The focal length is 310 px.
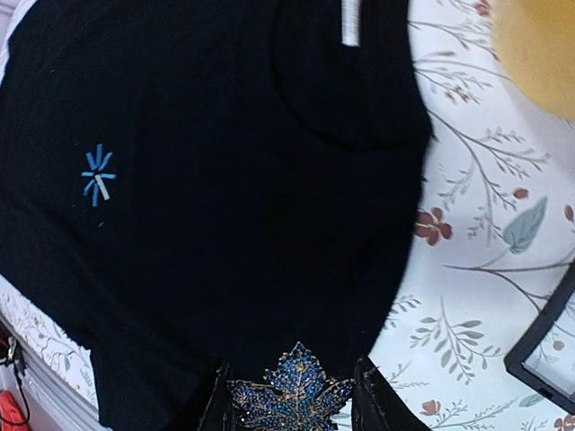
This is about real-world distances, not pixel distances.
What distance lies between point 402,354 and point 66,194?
1.030 ft

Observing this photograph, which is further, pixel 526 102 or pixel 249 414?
pixel 526 102

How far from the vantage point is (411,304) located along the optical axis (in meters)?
0.141

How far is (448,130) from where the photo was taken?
0.432ft

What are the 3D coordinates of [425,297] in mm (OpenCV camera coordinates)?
(68, 42, 139)

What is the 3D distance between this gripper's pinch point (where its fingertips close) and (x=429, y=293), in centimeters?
8.3

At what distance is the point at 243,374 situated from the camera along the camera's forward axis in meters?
0.175

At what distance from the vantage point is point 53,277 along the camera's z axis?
27.0 cm

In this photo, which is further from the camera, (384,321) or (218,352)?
(218,352)

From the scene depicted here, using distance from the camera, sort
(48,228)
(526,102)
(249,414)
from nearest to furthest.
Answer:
(249,414), (526,102), (48,228)

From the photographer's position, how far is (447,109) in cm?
13.1

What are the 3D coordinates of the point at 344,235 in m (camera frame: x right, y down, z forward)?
(0.027, 0.011, 0.149)

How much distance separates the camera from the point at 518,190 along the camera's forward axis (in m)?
0.119

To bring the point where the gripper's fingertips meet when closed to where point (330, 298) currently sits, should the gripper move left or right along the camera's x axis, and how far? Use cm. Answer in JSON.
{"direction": "right", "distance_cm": 2.0}

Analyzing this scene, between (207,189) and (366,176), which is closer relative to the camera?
(366,176)

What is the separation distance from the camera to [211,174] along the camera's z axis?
0.177 metres

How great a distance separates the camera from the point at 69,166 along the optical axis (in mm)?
246

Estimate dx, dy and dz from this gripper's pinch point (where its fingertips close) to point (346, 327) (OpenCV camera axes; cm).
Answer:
(2.9, 0.7, 5.7)

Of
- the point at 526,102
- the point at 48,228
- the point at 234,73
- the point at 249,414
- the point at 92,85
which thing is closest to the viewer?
the point at 249,414

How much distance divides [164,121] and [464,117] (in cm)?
18.3

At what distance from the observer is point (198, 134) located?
0.593 feet

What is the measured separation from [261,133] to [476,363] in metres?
0.172

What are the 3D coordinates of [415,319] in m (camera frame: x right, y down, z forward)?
(0.064, 0.054, 0.141)

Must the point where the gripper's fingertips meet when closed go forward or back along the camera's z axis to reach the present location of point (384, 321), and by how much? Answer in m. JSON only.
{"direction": "forward", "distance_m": 0.051}

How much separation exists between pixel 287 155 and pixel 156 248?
113 mm

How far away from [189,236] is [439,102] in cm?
16.3

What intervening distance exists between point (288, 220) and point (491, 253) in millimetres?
106
